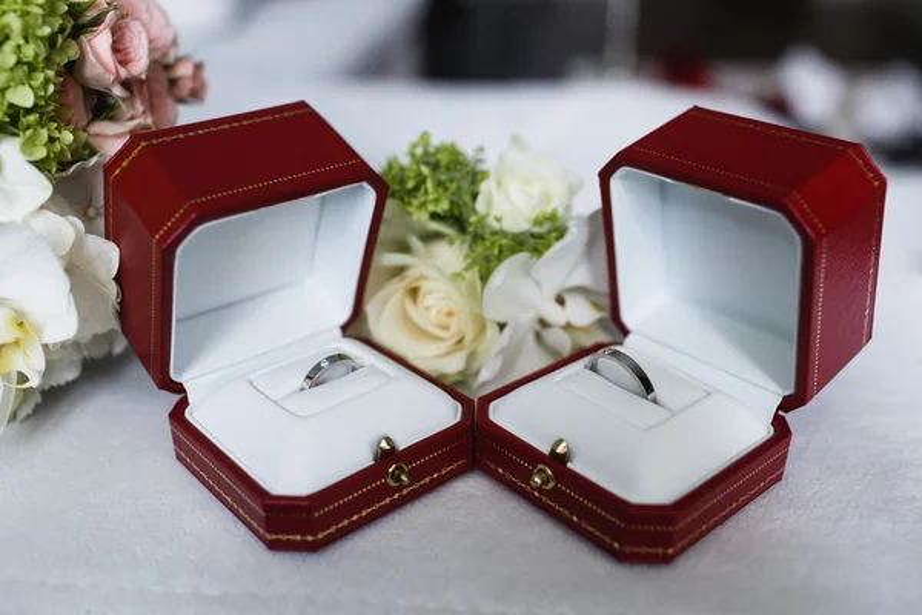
camera range to the red velvet box lid seen at <790, 191>: 315 millimetres
the red velvet box lid seen at <790, 191> width (real): 69 millimetres
length of the wedding ring seen at <623, 372>: 19 millimetres
depth of the wedding ring seen at <623, 372>: 343 millimetres
